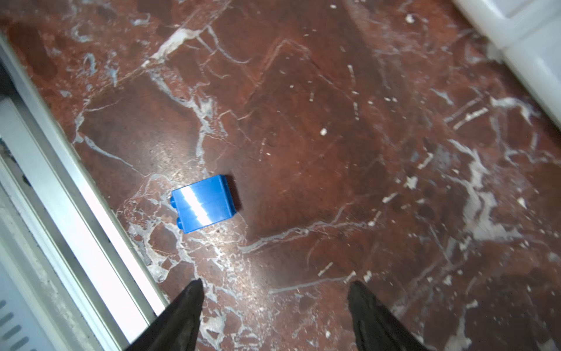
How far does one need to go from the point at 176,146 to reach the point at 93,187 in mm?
74

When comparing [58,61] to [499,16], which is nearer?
[499,16]

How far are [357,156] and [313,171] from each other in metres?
0.039

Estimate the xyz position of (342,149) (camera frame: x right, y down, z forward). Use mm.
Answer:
(57, -21, 164)

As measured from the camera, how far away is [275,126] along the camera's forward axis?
0.535ft

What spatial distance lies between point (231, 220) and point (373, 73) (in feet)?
0.537

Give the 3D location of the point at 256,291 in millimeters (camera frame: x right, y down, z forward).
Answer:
(-14, 88, 162)

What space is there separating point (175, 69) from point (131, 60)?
36mm

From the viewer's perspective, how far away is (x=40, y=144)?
16.0cm

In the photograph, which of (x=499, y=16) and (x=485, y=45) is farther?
(x=485, y=45)

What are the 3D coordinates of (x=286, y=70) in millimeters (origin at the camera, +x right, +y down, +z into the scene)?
(10, -82, 164)

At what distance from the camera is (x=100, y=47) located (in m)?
0.162

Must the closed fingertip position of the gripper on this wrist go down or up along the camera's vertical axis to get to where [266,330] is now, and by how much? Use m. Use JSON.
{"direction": "down", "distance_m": 0.068}

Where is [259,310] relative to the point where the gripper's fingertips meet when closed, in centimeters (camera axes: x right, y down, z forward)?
(-1.0, 5.2, 6.8)

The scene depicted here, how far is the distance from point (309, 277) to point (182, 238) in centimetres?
10.8

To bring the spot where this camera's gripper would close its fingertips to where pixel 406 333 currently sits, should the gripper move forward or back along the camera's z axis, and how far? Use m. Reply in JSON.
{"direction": "back", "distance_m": 0.033}

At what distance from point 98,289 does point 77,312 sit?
0.023m

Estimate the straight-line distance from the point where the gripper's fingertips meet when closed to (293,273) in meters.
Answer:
0.075

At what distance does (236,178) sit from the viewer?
0.532 ft

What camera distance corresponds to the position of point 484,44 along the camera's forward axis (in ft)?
0.541

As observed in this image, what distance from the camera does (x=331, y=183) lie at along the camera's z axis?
0.163m

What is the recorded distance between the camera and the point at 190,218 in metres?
0.146

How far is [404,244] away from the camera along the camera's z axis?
0.539ft

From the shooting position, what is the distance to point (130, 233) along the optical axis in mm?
161
